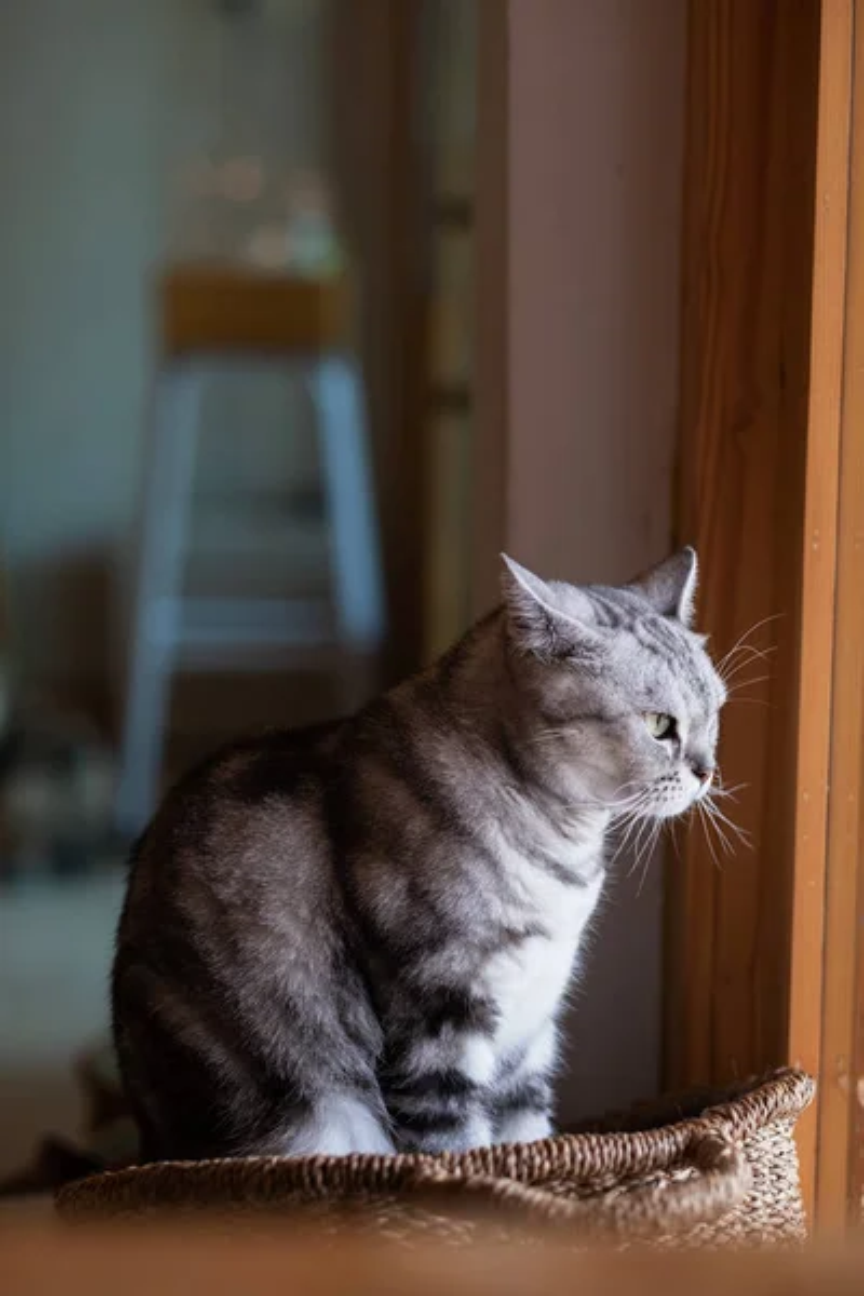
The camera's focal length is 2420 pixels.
(1) what length is the woven wicker basket at (525, 1182)
Tell me briefly.
Solution: I'd put the woven wicker basket at (525, 1182) at 0.37 m.
